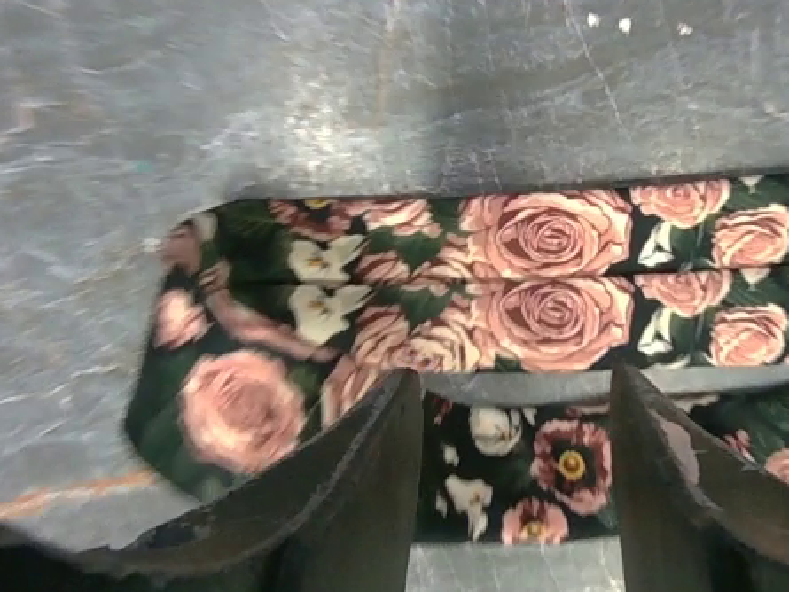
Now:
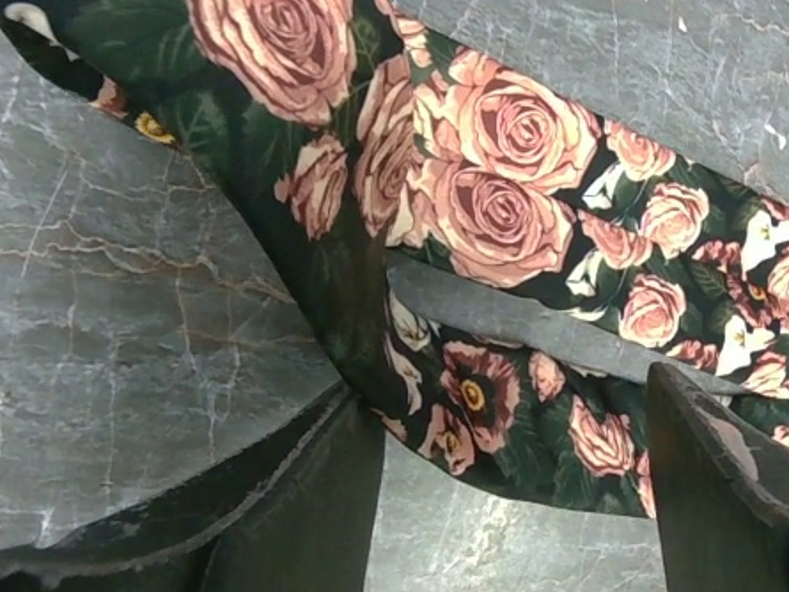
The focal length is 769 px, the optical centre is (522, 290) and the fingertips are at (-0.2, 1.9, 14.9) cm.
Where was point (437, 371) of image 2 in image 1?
[526, 464]
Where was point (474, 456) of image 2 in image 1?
[567, 527]
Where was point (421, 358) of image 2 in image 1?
[508, 461]
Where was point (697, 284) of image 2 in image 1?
out of view
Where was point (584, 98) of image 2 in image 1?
[595, 167]
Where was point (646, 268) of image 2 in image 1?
[726, 303]
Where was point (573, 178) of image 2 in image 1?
[620, 251]
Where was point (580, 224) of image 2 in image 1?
[640, 290]
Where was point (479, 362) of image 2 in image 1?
[575, 434]
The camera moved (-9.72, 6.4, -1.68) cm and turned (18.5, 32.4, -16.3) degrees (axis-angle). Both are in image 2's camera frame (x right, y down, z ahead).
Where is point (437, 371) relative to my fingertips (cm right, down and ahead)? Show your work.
Match in image 1: (526, 464)
Lens distortion: small
Corrected for the turn = (526, 464) rotated by (-18.5, -32.4, 16.3) degrees = (-122, 750)
Disparity in x = -122 - 437 = -559 px
Pixels from centre = -122 - 522 = -644 px
Depth = (focal length · move right - pixels from centre · move ahead) / disparity = (769 · (-9.72) - (-644) · (-1.68)) / (-559) = (-7474.68 - 1081.92) / (-559) = -8556.6 / (-559) = 15.3 cm
Right of the camera = (x - centre x) · depth / focal length = (437 - 522) · 15.3 / 769 = -1.7 cm
Down from the camera = (y - centre y) · depth / focal length = (371 - 290) · 15.3 / 769 = 1.6 cm
Offset = (right, down, depth) - fingertips = (-1.7, 1.6, 15.3) - (-0.2, 1.9, 14.9) = (-1.5, -0.3, 0.4) cm
Would closing now pinch that exact spot? yes
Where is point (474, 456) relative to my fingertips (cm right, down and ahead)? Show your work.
Match in image 1: (567, 527)
Lens distortion: small
Corrected for the turn = (567, 527) rotated by (-18.5, -32.4, 16.3) degrees = (-95, 854)
Disparity in x = -95 - 474 = -569 px
Pixels from centre = -95 - 522 = -617 px
Depth = (focal length · move right - pixels from centre · move ahead) / disparity = (769 · (-9.72) - (-617) · (-1.68)) / (-569) = (-7474.68 - 1036.56) / (-569) = -8511.24 / (-569) = 15.0 cm
Right of the camera = (x - centre x) · depth / focal length = (474 - 522) · 15.0 / 769 = -0.9 cm
Down from the camera = (y - centre y) · depth / focal length = (456 - 290) · 15.0 / 769 = 3.2 cm
Offset = (right, down, depth) - fingertips = (-0.9, 3.2, 15.0) - (-0.2, 1.9, 14.9) = (-0.7, 1.3, 0.1) cm
Would closing now pinch that exact spot? yes
